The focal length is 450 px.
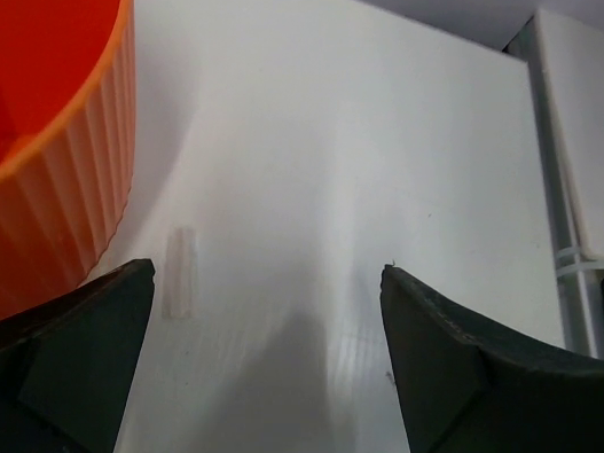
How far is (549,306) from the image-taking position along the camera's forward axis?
0.688ft

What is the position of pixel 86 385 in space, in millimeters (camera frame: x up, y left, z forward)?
(-36, 49, 100)

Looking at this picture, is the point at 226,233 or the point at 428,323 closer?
the point at 428,323

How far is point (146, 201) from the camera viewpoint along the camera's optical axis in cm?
17.3

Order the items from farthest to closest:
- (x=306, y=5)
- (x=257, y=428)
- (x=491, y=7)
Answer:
(x=491, y=7) → (x=306, y=5) → (x=257, y=428)

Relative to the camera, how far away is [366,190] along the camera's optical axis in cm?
20.8

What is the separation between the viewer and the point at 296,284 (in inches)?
6.96

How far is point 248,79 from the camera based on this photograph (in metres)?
0.216

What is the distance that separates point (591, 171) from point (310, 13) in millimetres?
177

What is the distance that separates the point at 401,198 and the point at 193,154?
3.81 inches

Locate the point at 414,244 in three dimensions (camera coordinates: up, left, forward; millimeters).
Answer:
(-8, -50, 202)

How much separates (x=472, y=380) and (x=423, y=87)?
20.6cm

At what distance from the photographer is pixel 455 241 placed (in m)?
0.210

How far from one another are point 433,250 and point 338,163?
0.058 metres

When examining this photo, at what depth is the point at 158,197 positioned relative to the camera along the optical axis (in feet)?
0.575

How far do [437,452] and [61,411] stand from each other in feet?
0.256

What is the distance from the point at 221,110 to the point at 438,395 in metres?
0.154

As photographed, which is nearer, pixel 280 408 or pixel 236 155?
pixel 280 408

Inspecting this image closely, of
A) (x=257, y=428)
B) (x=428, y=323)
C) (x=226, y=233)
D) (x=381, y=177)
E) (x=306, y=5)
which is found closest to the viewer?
(x=428, y=323)

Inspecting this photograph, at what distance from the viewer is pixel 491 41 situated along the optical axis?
0.329 metres

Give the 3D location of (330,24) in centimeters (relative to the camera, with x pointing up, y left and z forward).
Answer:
(11.3, -1.6, 25.2)

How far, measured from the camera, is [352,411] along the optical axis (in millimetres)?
162
